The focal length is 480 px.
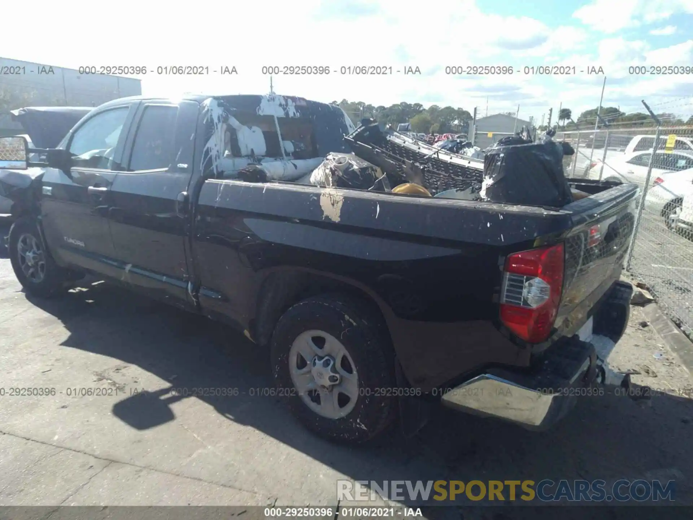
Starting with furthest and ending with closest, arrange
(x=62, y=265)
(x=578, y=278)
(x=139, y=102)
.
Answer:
1. (x=62, y=265)
2. (x=139, y=102)
3. (x=578, y=278)

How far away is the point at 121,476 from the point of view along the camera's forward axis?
270cm

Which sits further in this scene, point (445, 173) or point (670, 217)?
point (670, 217)

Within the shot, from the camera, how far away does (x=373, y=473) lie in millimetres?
2725

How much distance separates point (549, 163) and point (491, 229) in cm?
78

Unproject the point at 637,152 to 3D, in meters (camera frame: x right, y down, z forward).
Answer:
(6.23, -2.31, 10.39)

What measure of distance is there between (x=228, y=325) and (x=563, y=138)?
14754 mm

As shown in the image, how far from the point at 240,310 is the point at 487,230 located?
70.7 inches

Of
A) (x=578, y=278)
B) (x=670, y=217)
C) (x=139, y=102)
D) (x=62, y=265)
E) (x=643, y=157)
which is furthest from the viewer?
(x=643, y=157)

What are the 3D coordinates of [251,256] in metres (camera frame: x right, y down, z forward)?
(-0.60, -0.02, 3.05)

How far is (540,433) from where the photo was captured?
122 inches

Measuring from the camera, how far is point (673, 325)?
4617 mm

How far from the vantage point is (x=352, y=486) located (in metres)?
2.63

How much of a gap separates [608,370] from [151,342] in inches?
142

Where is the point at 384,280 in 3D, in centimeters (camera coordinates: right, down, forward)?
(20, 11, 248)

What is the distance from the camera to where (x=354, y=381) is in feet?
8.96

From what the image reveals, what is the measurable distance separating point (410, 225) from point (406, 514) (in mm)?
1456

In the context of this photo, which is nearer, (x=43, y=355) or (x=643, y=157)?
(x=43, y=355)

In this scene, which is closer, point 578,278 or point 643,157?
point 578,278

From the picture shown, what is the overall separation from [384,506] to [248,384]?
155 centimetres

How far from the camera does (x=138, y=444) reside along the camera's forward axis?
297cm

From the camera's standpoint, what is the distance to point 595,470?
9.14ft

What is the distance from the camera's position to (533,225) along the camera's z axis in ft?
6.82
